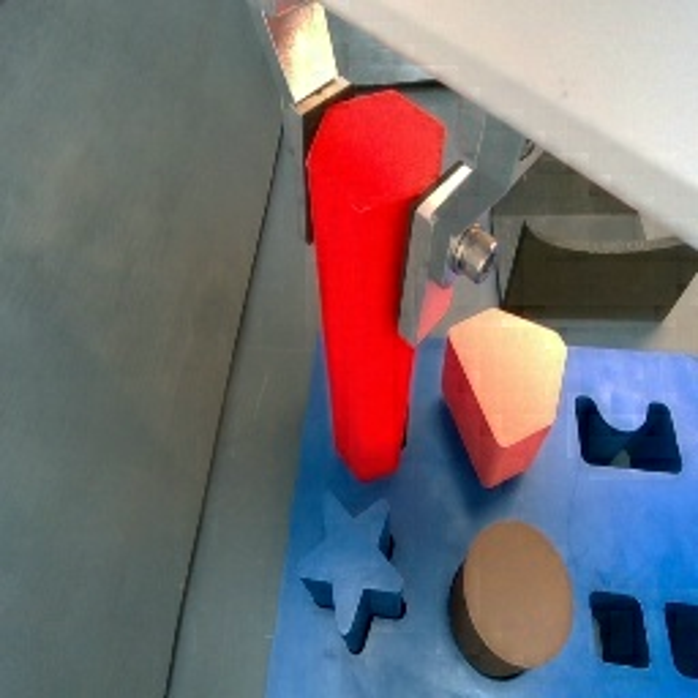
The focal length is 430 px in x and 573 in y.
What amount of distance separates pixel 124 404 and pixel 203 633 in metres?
0.12

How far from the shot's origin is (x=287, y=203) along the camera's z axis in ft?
1.33

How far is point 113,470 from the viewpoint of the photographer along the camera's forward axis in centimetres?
25.3

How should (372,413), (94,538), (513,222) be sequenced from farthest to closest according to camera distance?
(513,222)
(94,538)
(372,413)

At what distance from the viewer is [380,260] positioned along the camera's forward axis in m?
0.13

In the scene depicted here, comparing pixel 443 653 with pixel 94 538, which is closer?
pixel 443 653

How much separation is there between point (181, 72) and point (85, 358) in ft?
0.70

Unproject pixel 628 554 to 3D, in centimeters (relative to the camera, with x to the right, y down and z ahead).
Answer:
(14.2, 7.5, 20.8)

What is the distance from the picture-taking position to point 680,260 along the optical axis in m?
0.27

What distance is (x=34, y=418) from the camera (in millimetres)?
231

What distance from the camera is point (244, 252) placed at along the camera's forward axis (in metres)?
0.37

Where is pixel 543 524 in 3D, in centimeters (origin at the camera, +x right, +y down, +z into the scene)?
(10.5, 6.7, 21.8)

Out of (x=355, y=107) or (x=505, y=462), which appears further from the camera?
(x=505, y=462)

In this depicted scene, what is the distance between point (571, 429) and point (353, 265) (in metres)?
0.17

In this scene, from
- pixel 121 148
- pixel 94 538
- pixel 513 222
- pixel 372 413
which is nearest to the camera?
pixel 372 413

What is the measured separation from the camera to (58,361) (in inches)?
9.71

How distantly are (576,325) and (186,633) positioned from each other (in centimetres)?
31.5

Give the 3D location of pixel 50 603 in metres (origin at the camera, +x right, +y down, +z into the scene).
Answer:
(-0.148, 0.097, 0.216)

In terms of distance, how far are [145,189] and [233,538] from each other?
0.654 feet

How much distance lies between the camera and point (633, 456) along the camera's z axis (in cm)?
26.5

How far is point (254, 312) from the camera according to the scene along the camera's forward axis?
1.172 feet

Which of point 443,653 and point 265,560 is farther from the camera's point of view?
point 265,560

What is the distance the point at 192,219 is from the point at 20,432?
0.17 m
